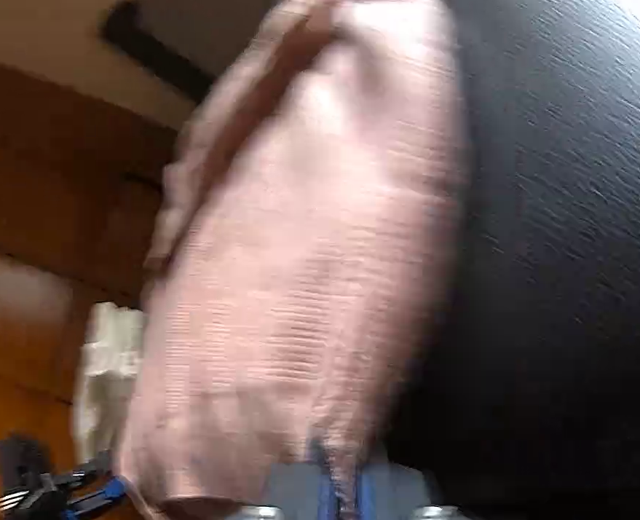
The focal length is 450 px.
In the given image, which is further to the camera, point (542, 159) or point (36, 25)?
point (36, 25)

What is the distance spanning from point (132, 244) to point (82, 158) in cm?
39.1

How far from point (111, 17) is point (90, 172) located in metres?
0.545

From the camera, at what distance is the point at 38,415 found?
1016mm

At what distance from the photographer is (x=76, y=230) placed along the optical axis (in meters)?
1.304

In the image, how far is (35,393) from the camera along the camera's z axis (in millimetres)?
1035

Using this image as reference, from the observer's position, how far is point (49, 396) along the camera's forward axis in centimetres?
105.4

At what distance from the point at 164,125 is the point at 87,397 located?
4.275 ft

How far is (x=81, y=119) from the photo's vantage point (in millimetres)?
1474

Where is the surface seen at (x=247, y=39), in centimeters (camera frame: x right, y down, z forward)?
(-20.1, -60.3, 110.8)

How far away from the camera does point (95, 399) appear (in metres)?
0.639

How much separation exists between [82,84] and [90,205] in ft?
1.729

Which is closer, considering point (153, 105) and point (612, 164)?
point (612, 164)

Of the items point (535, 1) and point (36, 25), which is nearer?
point (535, 1)

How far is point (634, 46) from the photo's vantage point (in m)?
0.100

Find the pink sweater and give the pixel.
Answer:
(312, 251)

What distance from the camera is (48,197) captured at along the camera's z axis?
1.287 meters

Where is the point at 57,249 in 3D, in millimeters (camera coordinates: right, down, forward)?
(-826, -51, 1243)
